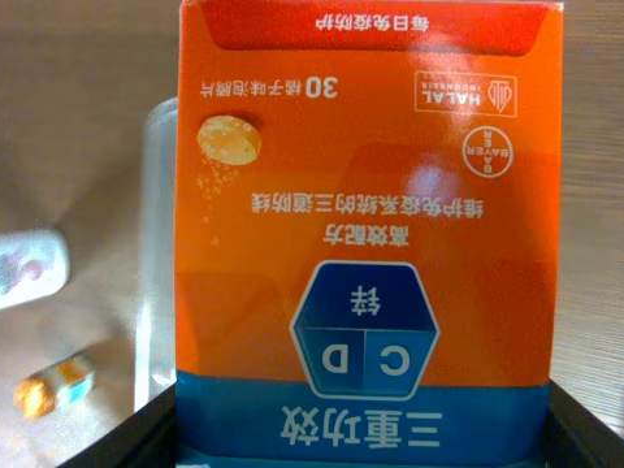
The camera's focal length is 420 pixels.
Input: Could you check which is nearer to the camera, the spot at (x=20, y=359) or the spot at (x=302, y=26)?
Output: the spot at (x=302, y=26)
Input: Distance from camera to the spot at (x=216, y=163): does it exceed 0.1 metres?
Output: no
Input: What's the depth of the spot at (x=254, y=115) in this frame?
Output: approx. 0.068 metres
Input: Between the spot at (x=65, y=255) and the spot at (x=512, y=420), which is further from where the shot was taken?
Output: the spot at (x=65, y=255)
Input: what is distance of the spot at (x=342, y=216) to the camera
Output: approx. 0.067 metres
